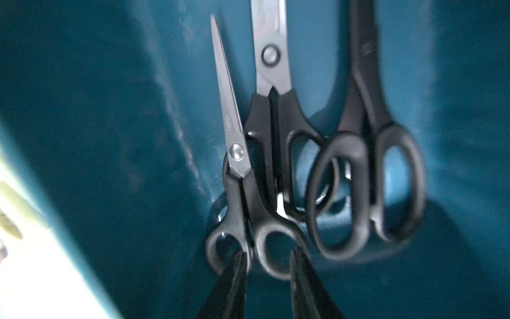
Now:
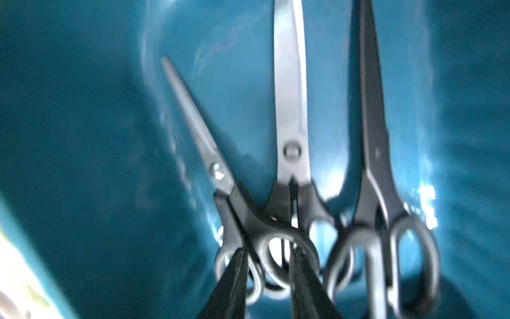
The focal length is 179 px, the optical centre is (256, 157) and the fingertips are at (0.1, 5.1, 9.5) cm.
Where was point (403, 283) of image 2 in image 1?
[388, 209]
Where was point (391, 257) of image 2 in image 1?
[375, 172]
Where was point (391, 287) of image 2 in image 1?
[374, 205]
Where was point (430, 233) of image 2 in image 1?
[419, 147]
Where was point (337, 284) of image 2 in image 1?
[320, 209]
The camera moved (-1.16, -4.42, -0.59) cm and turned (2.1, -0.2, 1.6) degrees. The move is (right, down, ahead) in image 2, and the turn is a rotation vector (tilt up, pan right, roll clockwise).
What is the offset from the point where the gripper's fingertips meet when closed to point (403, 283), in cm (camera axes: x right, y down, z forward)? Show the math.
Match in image 1: (388, 209)
Lens distortion: small
Corrected for the turn = (388, 209) rotated by (-2.1, 0.2, -1.6) degrees = (392, 213)
Disparity in y = 213 − 283 = -70 px
Pixels from centre = 213 − 157 = 56 px
Depth = (focal length × move down − pixels from centre × move ahead) ÷ disparity = (179 × (-4.42) − 56 × (-0.59)) ÷ (-70) = (-791.18 − (-33.04)) ÷ (-70) = -758.14 ÷ (-70) = 10.8 cm
Right of the camera ≈ 8.9 cm
Down from the camera ≈ 7.1 cm
Offset = (right, down, depth) − fingertips = (8.9, 7.1, 10.8) − (0.1, 5.1, 9.5) = (8.8, 2.0, 1.3) cm
Would the fingertips close on that exact spot? no
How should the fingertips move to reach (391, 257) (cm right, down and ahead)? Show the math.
Match in image 1: (375, 172)
Lens distortion: small
Corrected for the turn = (375, 172) rotated by (-2.1, 0.2, -1.6) degrees = (377, 175)
Disparity in y = 175 − 257 = -82 px
Pixels from centre = 175 − 157 = 18 px
Depth = (focal length × move down − pixels from centre × move ahead) ÷ disparity = (179 × (-4.42) − 18 × (-0.59)) ÷ (-82) = (-791.18 − (-10.62)) ÷ (-82) = -780.56 ÷ (-82) = 9.5 cm
Right of the camera ≈ 7.2 cm
Down from the camera ≈ 4.9 cm
Offset = (right, down, depth) − fingertips = (7.2, 4.9, 9.5) − (0.1, 5.1, 9.5) = (7.1, -0.2, 0.0) cm
Would the fingertips close on that exact spot? no
